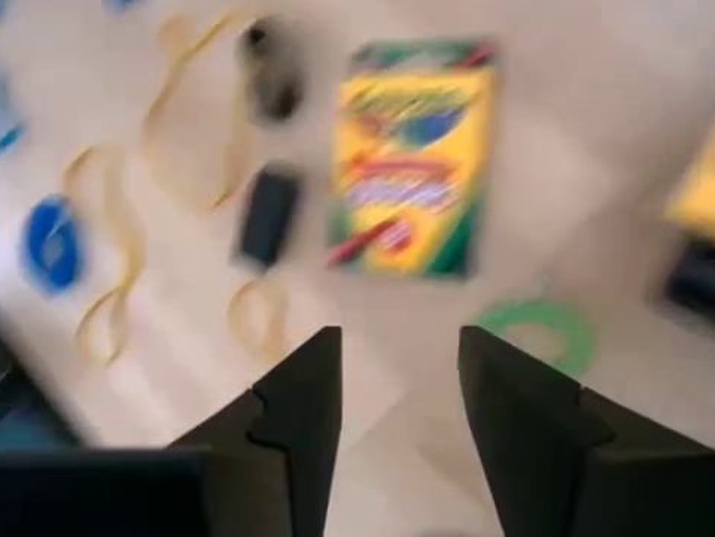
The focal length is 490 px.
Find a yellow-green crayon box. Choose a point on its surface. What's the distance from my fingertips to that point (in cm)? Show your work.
Where the fingertips would meet: at (408, 348), depth ≈ 10.9 cm
Yellow-green crayon box: at (414, 114), depth ≈ 23.6 cm
Ahead = object depth - fingertip depth = 23.6 - 10.9 = 12.7 cm
Right of the fingertips ≈ 1.5 cm
Down from the fingertips ≈ -9.2 cm
Straight-line distance = √(ahead² + right² + down²) = √(12.7² + 1.5² + (-9.2)²) = 15.8 cm
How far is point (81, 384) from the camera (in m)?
0.33
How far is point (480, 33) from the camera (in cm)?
23.5
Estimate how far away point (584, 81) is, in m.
0.22
